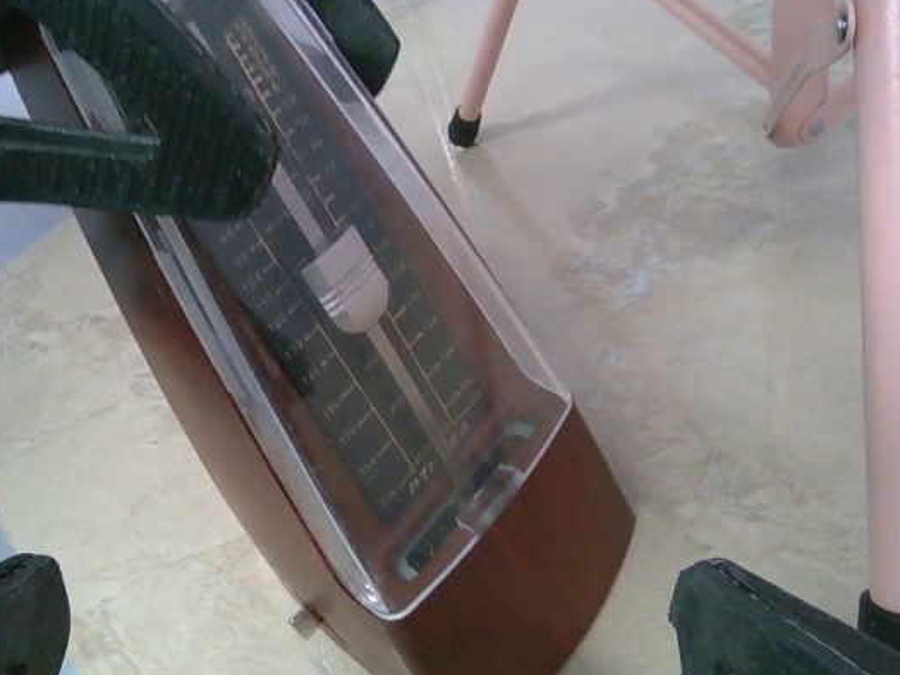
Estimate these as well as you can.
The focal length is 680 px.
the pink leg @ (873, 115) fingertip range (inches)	6
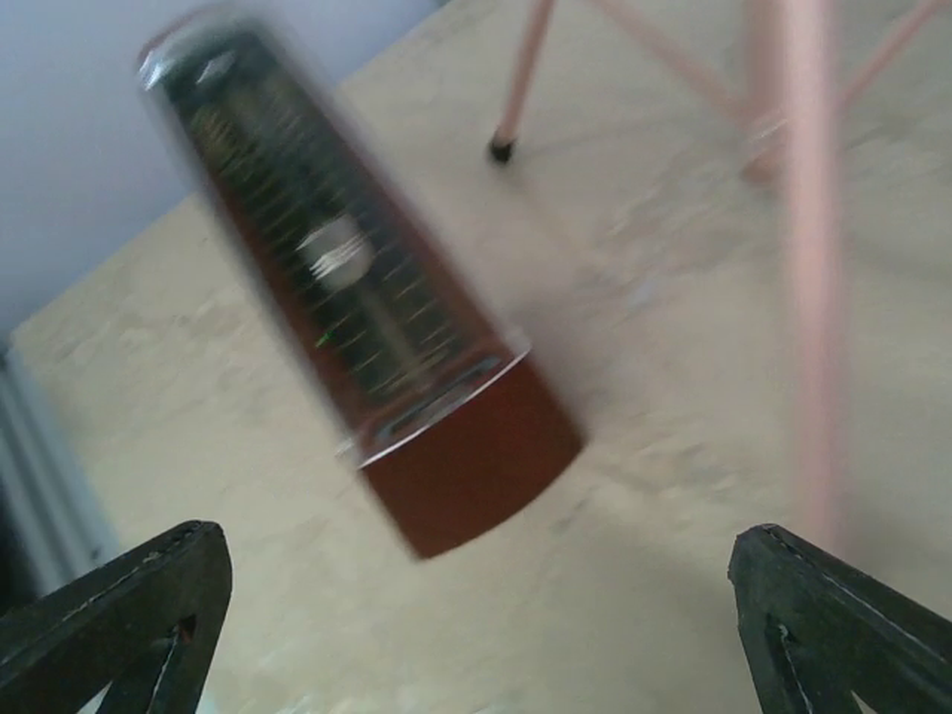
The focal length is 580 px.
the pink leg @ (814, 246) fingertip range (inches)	5
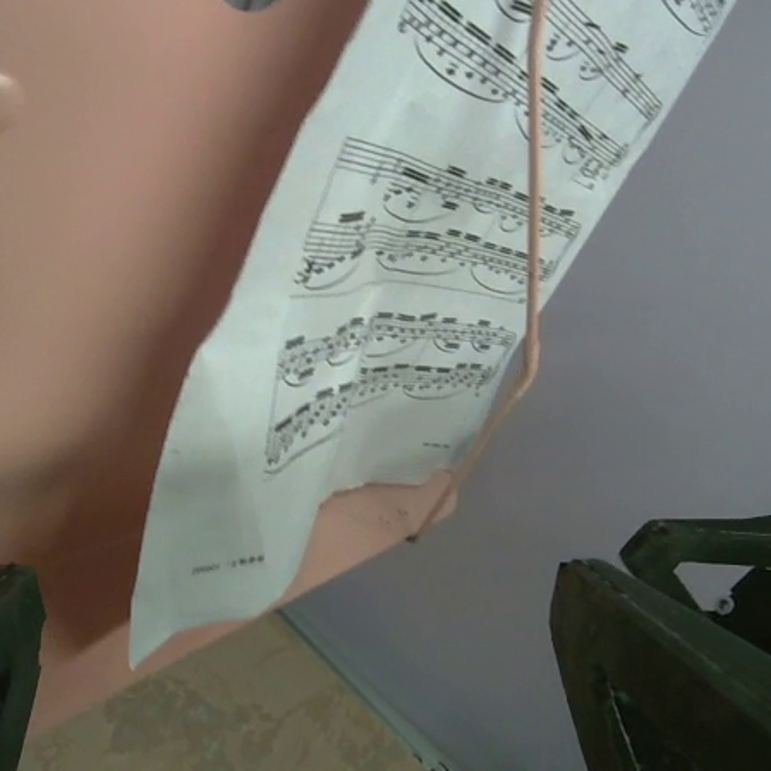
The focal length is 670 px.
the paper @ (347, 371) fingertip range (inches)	4
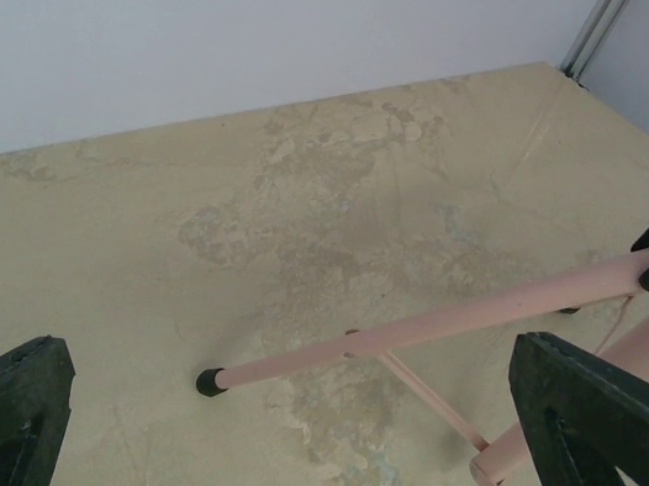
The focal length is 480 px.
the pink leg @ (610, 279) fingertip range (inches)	5
